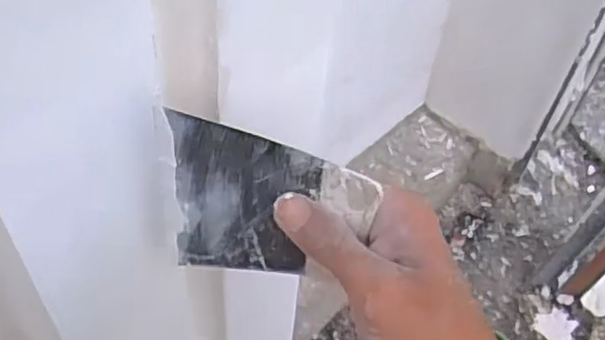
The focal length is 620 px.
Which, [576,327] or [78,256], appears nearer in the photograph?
[78,256]

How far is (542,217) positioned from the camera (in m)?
1.117

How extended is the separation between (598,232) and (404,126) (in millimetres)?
362

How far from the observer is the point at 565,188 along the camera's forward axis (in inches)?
45.43

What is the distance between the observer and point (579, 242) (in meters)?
0.948

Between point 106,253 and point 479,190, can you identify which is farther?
point 479,190

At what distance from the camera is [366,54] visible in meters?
0.839

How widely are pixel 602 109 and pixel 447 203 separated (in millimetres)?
392

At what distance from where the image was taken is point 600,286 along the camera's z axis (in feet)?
3.383

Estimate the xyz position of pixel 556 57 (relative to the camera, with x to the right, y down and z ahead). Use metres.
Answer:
(0.365, -0.162, 0.891)

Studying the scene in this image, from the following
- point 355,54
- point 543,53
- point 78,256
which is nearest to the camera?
point 78,256

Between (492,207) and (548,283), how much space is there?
160 millimetres

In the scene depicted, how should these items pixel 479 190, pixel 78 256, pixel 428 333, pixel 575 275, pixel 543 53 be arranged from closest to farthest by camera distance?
pixel 428 333, pixel 78 256, pixel 543 53, pixel 575 275, pixel 479 190

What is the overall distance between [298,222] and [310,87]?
1.780 feet

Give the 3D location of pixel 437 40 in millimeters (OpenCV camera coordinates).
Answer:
(220, -211, 1009)

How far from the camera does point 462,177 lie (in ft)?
3.624

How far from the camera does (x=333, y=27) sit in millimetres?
774

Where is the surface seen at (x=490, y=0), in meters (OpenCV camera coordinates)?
(0.278, -0.251, 0.918)

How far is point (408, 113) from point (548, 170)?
1.009 ft

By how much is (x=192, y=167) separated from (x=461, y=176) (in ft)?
2.926

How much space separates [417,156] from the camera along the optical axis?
3.526ft

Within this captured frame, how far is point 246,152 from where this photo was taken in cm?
26.7

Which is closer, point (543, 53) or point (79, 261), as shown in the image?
point (79, 261)
